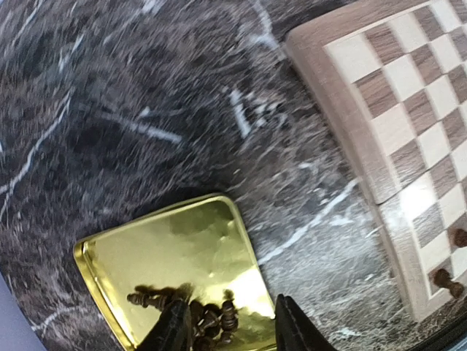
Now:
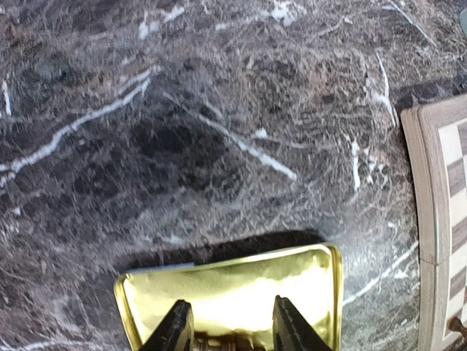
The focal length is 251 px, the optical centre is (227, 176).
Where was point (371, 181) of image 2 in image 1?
[262, 124]
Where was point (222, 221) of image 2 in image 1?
[132, 190]
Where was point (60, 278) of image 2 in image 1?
[50, 257]
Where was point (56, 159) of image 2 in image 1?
[32, 172]
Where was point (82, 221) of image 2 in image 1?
[53, 210]
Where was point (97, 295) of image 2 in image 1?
[73, 265]
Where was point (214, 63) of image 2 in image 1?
[106, 70]
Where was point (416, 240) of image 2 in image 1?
[352, 179]
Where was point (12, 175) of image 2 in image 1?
[11, 191]
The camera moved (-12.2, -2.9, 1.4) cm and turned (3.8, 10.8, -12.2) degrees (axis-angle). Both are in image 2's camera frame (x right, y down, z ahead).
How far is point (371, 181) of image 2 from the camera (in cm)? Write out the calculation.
In image 1: (262, 124)
Lens distortion: too large to triangulate
Depth by eye: about 18.5 cm
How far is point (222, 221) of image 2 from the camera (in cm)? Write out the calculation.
In image 1: (132, 190)
Lens distortion: small
With the camera's turn undone = (132, 190) rotated by (-3.8, -10.8, 12.2) degrees = (70, 181)
Parallax in x = 70 - 222 = -152 px
Pixels from centre = 70 - 227 = -157 px
Depth = (focal length * move right - pixels from centre * move ahead) / parallax = (251 * (-12.2) - (-157) * 1.4) / (-152) = (-3062.2 - (-219.8)) / (-152) = -2842.4 / (-152) = 18.7 cm
